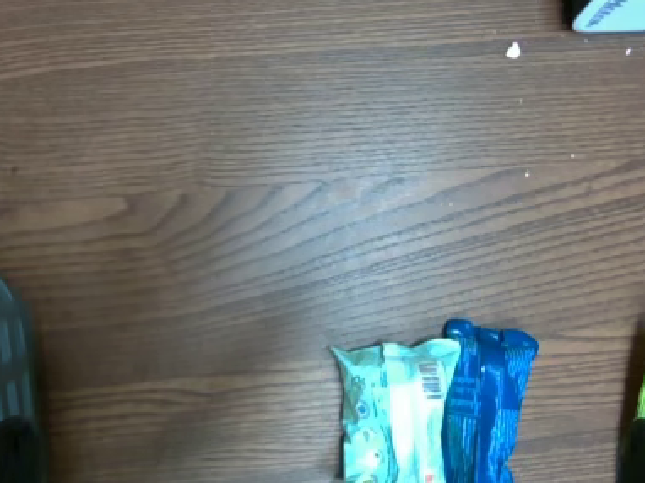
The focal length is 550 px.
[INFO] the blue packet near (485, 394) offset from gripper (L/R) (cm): 10.7 right
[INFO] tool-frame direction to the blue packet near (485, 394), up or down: down
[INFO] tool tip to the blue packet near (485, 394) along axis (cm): 20.8
